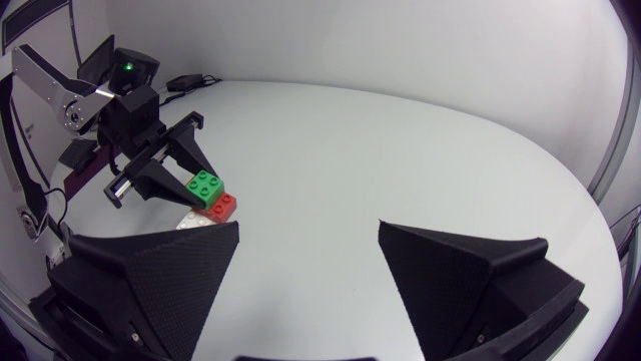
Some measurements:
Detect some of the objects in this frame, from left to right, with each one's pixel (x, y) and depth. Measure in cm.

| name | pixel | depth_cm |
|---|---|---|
| black power adapter | [182, 83] | 94.9 |
| white toy brick | [192, 219] | 21.8 |
| red toy brick | [222, 209] | 22.0 |

